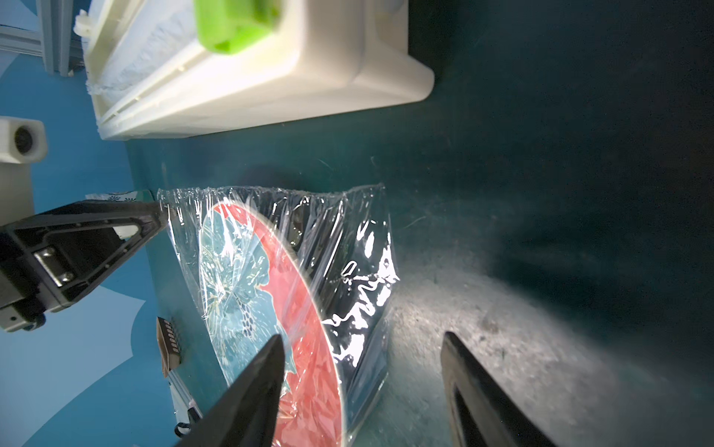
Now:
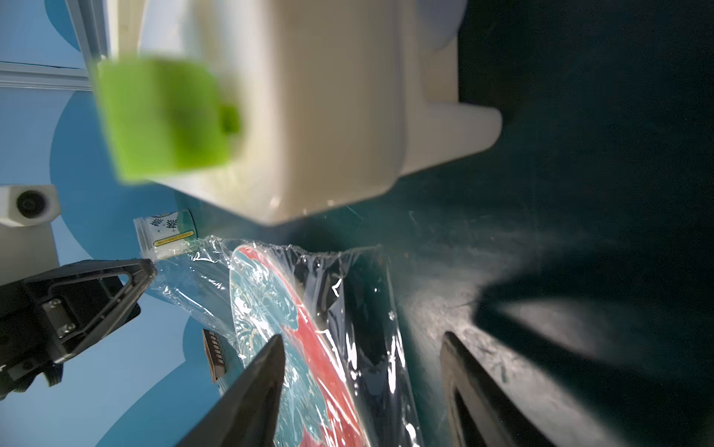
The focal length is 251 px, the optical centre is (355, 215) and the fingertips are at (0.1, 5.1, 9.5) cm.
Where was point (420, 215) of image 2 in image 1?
[378, 159]
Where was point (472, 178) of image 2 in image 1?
[415, 124]
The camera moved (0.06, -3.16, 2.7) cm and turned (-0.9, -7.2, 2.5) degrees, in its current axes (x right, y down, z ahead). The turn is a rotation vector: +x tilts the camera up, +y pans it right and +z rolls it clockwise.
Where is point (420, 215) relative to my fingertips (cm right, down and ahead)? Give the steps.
Match in image 1: (378, 159)
Lens distortion: small
Corrected for the turn = (378, 159) rotated by (0.9, 7.2, -2.5) degrees = (408, 152)
Parallax in y = 152 - 215 = -63 px
Pixels from centre = 152 - 215 = -63 px
Depth = (focal length * move down - pixels from centre * move ahead) / parallax = (251 * (-3.16) - (-63) * 2.7) / (-63) = (-793.16 - (-170.1)) / (-63) = -623.06 / (-63) = 9.9 cm
Right of the camera = (x - centre x) * depth / focal length = (420 - 355) * 9.9 / 251 = 2.6 cm
Down from the camera = (y - centre y) * depth / focal length = (215 - 215) * 9.9 / 251 = 0.0 cm
Offset = (right, down, depth) - fingertips = (2.6, 0.0, 9.9) - (0.1, 5.1, 9.5) = (2.5, -5.1, 0.4) cm
Would closing now pinch that exact spot? no
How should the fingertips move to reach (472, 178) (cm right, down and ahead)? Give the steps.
Match in image 1: (415, 124)
Lens distortion: small
Corrected for the turn = (415, 124) rotated by (0.9, 7.2, -2.5) degrees = (446, 113)
Parallax in y = 113 - 178 = -65 px
Pixels from centre = 113 - 215 = -102 px
Depth = (focal length * move down - pixels from centre * move ahead) / parallax = (251 * (-3.16) - (-102) * 2.7) / (-65) = (-793.16 - (-275.4)) / (-65) = -517.76 / (-65) = 8.0 cm
Right of the camera = (x - centre x) * depth / focal length = (472 - 355) * 8.0 / 251 = 3.7 cm
Down from the camera = (y - centre y) * depth / focal length = (178 - 215) * 8.0 / 251 = -1.2 cm
Offset = (right, down, depth) - fingertips = (3.7, -1.2, 8.0) - (0.1, 5.1, 9.5) = (3.6, -6.3, -1.5) cm
Would closing now pinch that exact spot? no
